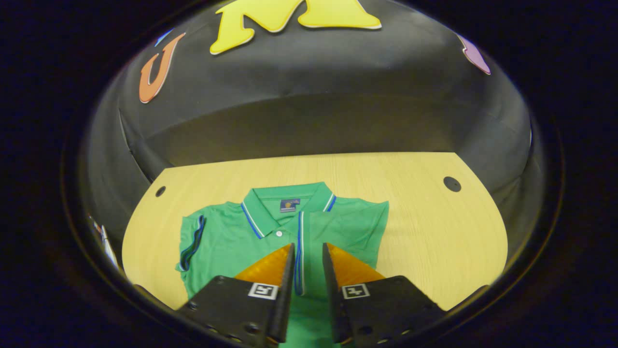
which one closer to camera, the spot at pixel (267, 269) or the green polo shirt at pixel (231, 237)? spot at pixel (267, 269)
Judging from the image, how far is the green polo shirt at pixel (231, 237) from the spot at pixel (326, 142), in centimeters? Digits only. 29.8
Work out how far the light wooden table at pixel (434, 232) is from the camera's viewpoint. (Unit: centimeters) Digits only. 18.5
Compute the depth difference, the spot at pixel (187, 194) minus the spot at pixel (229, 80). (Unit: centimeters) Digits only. 10.0
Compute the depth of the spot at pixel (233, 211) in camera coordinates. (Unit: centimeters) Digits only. 26.6
